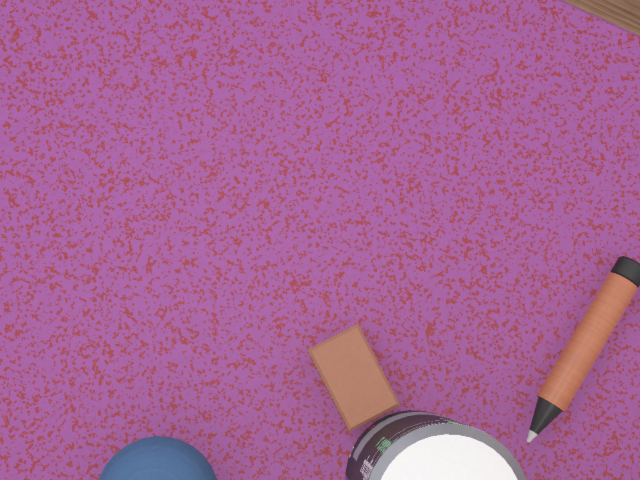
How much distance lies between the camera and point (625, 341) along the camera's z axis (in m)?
0.58

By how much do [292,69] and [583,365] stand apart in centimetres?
20.5

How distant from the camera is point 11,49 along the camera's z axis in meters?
0.59

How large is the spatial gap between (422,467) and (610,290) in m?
0.17

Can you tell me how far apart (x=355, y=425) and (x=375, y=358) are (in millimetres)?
33

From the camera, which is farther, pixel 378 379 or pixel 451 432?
pixel 378 379

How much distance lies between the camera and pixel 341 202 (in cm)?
58.5

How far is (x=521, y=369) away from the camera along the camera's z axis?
1.904ft

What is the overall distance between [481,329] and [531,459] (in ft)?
0.22

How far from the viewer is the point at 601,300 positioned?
0.57 metres

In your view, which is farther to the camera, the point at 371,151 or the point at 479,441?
the point at 371,151

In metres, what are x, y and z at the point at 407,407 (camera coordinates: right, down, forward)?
(0.043, 0.082, 0.576)

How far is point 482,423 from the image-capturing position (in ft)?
1.89

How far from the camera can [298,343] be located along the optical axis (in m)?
0.58

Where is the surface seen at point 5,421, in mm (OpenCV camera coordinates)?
(-152, 88, 568)

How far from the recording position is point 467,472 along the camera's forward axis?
0.45 m

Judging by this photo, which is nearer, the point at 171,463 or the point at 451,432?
the point at 451,432
